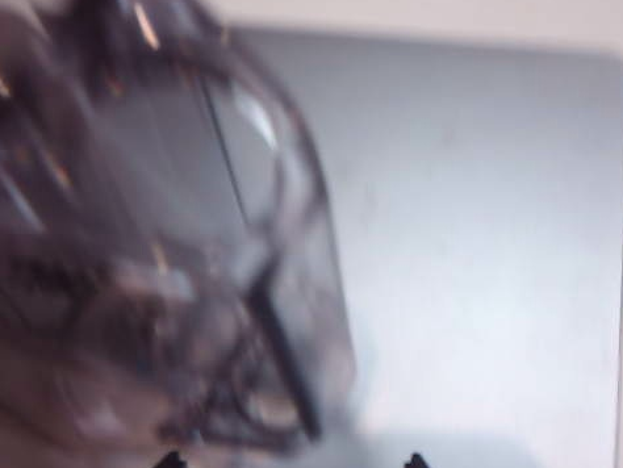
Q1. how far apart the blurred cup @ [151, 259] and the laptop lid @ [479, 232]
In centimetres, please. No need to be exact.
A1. 10 cm

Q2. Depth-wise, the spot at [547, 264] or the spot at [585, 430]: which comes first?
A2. the spot at [585, 430]

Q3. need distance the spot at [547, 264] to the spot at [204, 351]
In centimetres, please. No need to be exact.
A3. 9 cm

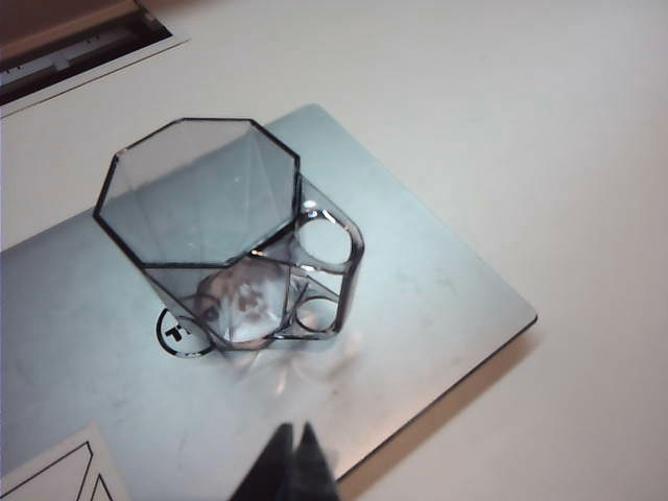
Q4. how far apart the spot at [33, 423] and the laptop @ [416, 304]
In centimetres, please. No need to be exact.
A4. 21 cm

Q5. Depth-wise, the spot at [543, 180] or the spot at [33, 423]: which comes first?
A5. the spot at [33, 423]

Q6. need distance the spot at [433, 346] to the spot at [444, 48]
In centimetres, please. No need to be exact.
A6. 30 cm

